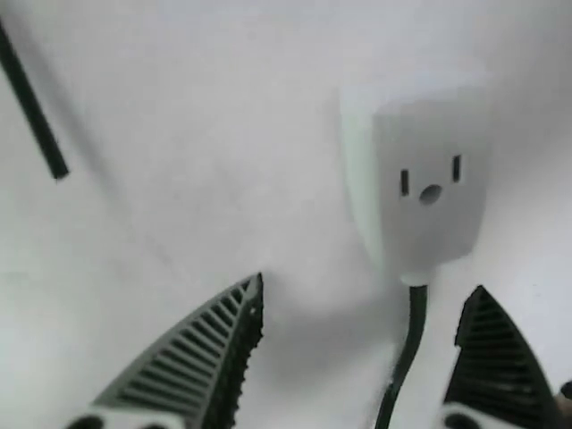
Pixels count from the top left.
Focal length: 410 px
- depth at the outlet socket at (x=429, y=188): 11.6 cm
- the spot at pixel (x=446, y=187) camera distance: 11.6 cm
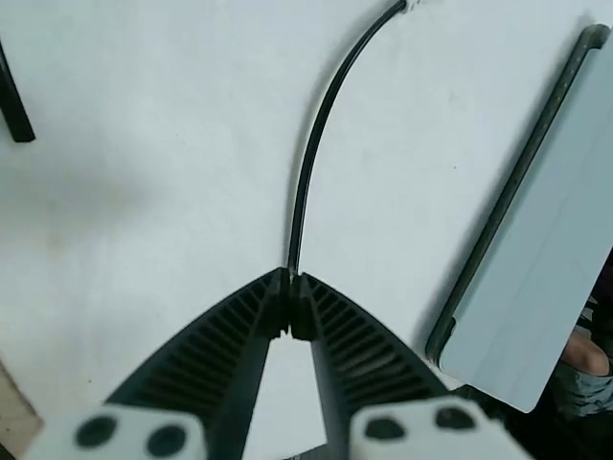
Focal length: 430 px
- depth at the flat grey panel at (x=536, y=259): 30.5 cm
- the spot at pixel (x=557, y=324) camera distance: 34.4 cm
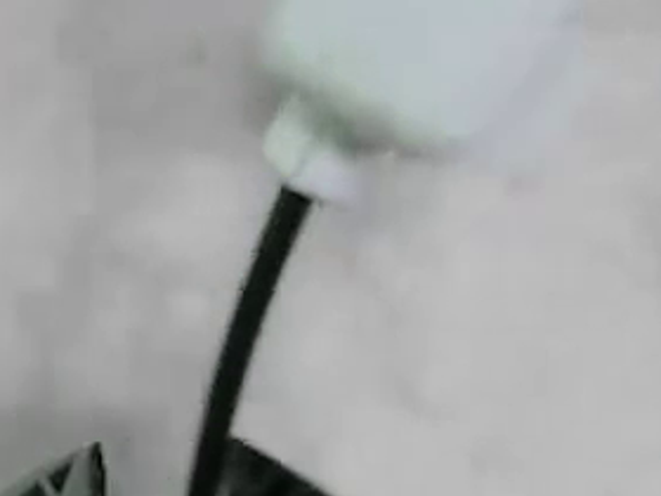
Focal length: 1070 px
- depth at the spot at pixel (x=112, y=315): 12.2 cm
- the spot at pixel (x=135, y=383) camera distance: 12.8 cm
